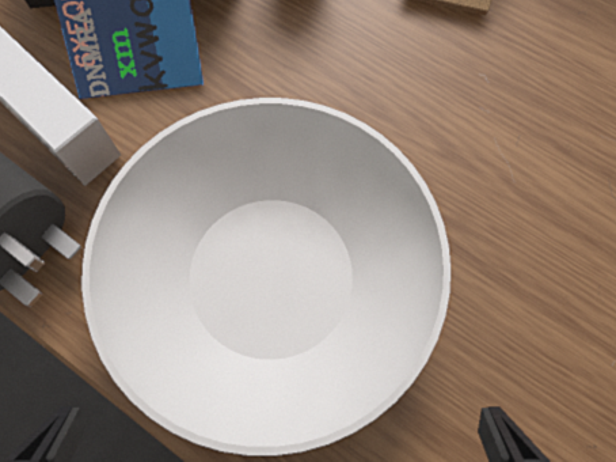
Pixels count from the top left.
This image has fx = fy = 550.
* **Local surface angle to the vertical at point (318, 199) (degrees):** 56°
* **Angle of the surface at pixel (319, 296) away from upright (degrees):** 90°
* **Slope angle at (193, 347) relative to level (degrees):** 35°
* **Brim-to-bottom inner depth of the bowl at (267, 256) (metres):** 0.03 metres
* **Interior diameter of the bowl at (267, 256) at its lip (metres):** 0.12 metres
